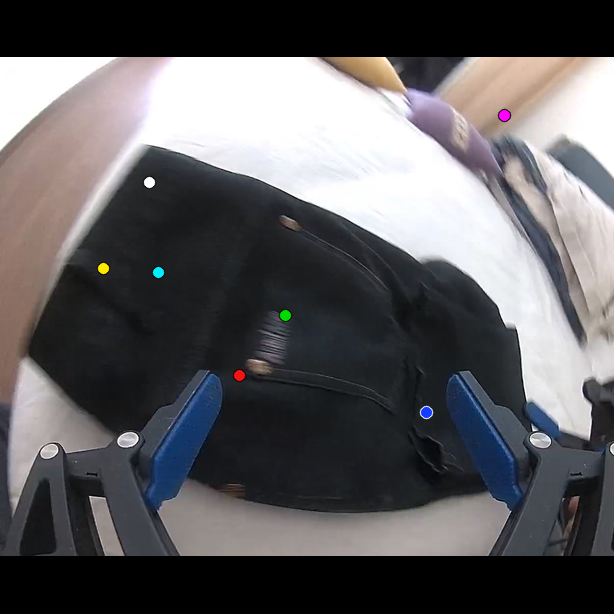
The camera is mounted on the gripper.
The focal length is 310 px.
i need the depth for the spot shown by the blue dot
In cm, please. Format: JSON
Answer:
{"value_cm": 26.2}
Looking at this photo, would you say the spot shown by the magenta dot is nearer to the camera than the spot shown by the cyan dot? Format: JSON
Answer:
{"value": false}
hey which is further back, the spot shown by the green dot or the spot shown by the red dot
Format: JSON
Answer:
{"value": "spot shown by the green dot"}
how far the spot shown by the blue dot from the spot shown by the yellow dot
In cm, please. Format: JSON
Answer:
{"value_cm": 27.7}
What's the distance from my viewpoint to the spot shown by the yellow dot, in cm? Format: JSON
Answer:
{"value_cm": 16.0}
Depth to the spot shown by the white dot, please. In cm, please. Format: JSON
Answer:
{"value_cm": 19.7}
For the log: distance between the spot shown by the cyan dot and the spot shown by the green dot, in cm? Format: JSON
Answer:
{"value_cm": 9.3}
